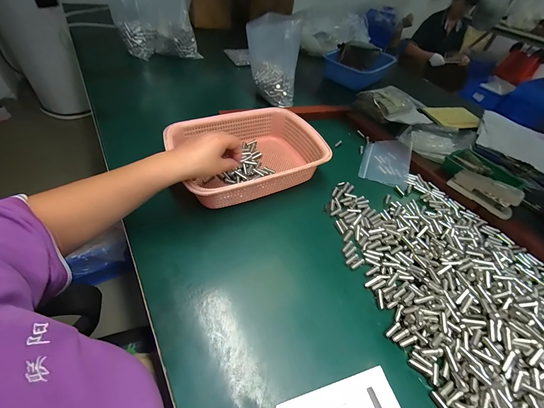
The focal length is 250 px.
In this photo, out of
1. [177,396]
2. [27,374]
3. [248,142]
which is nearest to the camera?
[27,374]

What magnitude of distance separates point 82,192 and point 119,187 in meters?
0.04

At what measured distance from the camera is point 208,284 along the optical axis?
0.38 meters

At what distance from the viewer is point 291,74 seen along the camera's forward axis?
0.71 metres

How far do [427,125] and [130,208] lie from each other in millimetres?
804

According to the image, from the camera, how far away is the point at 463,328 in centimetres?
34.5

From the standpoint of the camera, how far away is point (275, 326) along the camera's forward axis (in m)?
0.37

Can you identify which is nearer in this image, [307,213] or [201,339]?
[201,339]

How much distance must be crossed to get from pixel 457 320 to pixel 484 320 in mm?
34

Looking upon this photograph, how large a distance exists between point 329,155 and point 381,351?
33.0cm

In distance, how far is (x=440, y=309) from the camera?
1.169 feet

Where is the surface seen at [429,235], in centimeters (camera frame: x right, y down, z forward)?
(29.1, 5.8, 46.1)

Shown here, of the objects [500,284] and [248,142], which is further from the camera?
[248,142]

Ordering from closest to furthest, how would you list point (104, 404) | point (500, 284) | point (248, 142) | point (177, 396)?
point (104, 404) < point (177, 396) < point (500, 284) < point (248, 142)

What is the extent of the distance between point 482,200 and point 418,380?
39.7cm

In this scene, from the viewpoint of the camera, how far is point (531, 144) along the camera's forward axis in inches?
27.46

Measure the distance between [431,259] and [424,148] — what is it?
1.320 ft

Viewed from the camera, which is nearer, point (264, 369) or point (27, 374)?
point (27, 374)

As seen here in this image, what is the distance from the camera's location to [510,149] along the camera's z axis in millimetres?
673

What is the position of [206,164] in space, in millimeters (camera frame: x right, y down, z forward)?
(-100, -60, 378)

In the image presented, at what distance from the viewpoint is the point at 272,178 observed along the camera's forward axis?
0.44 meters

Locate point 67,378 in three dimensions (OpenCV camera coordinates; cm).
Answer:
(-16.4, 14.0, 20.1)

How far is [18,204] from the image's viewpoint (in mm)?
288
